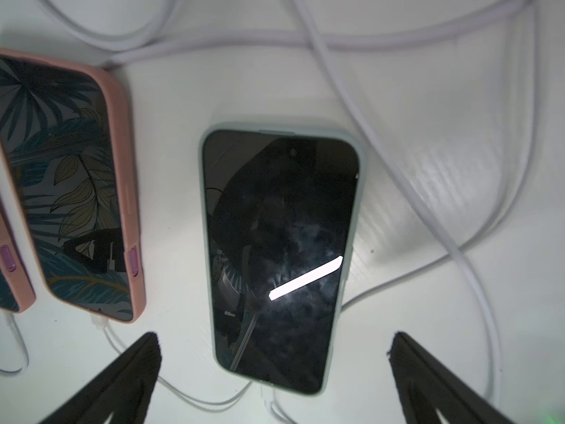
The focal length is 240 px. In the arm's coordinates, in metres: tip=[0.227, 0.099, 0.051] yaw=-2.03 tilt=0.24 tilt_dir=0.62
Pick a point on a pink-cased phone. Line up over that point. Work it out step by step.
Pink-cased phone: pixel (7, 286)
Going straight down, the gripper lands at: (290, 286)
Offset right in the picture ~ -0.217 m
Offset up in the picture ~ -0.033 m
Picture right, in the arm's axes = (cos(yaw), sin(yaw)) = (cos(-2.03), sin(-2.03)) = (-0.443, -0.896)
Picture up, in the arm's axes = (-sin(yaw), cos(yaw)) = (0.896, -0.443)
Move = offset right * picture right + offset up * picture up = -0.217 * (-0.443, -0.896) + (-0.033) * (0.896, -0.443) = (0.067, 0.209) m
Target = tip + move = (0.227, 0.099) + (0.067, 0.209) = (0.294, 0.308) m
Distance to move = sqrt(0.067**2 + 0.209**2) = 0.219 m
Lined up before moving (within 0.02 m)? 0.219 >= 0.02, so no
